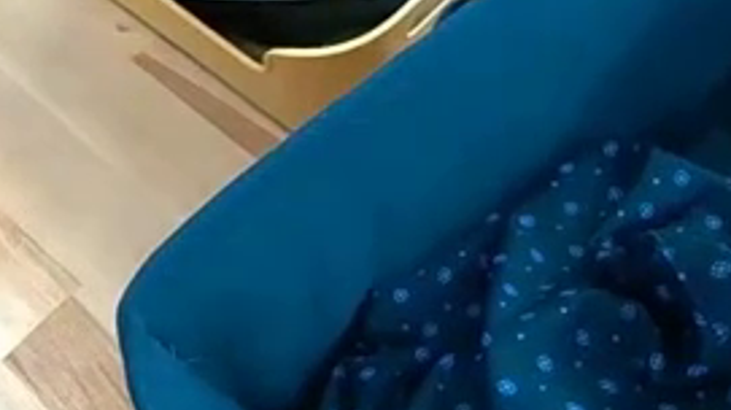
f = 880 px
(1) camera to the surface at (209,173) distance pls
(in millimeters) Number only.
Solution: 385
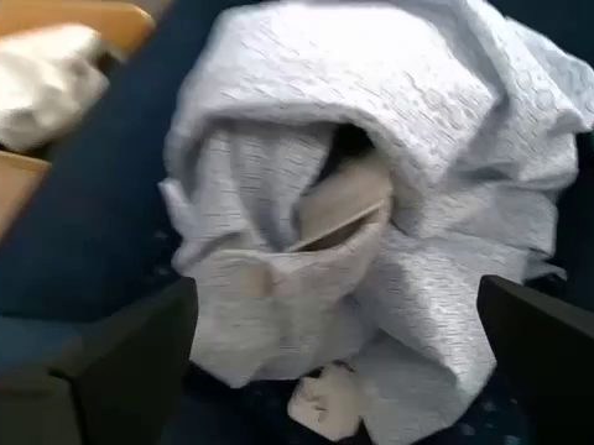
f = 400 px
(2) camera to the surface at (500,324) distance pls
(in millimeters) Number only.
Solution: 94
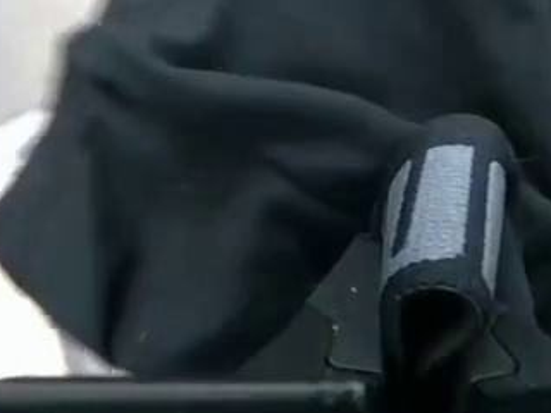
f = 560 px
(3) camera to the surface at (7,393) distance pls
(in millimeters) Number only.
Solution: 38
